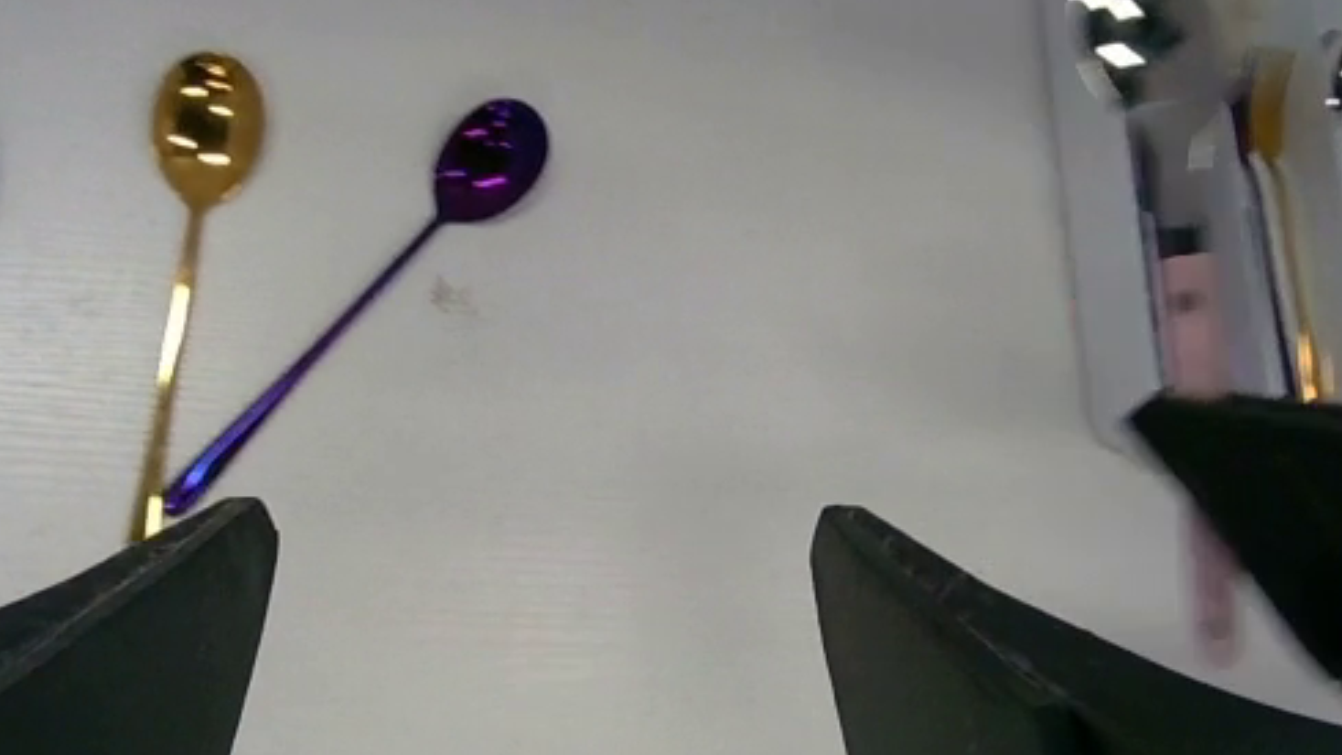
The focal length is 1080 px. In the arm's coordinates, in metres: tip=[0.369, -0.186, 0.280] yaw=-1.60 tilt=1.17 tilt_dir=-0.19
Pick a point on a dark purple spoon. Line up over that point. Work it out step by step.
Dark purple spoon: at (492, 155)
Where the gripper would land: (303, 624)
Error right in the picture ≈ 0.056 m
Error up in the picture ≈ 0.181 m
Picture right, in the arm's axes = (cos(yaw), sin(yaw)) = (cos(-1.60), sin(-1.60)) = (-0.029, -1.000)
Picture up, in the arm's axes = (-sin(yaw), cos(yaw)) = (1.000, -0.029)
Move = error right × picture right + error up × picture up = 0.056 × (-0.029, -1.000) + 0.181 × (1.000, -0.029) = (0.179, -0.061) m
Goal = tip + move = (0.369, -0.186) + (0.179, -0.061) = (0.548, -0.247) m
Distance to move = √(0.179² + (-0.061)²) = 0.189 m
Lined up before moving (within 0.02 m)? 0.189 ≥ 0.02, so no
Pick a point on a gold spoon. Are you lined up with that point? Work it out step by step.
Gold spoon: at (212, 100)
Where the gripper would land: (303, 624)
Error right in the picture ≈ -0.049 m
Error up in the picture ≈ 0.182 m
Picture right, in the arm's axes = (cos(yaw), sin(yaw)) = (cos(-1.60), sin(-1.60)) = (-0.029, -1.000)
Picture up, in the arm's axes = (-sin(yaw), cos(yaw)) = (1.000, -0.029)
Move = error right × picture right + error up × picture up = -0.049 × (-0.029, -1.000) + 0.182 × (1.000, -0.029) = (0.183, 0.044) m
Goal = tip + move = (0.369, -0.186) + (0.183, 0.044) = (0.552, -0.142) m
Distance to move = √(0.183² + 0.044²) = 0.188 m
Lined up (within 0.02 m)? 0.188 ≥ 0.02, so no
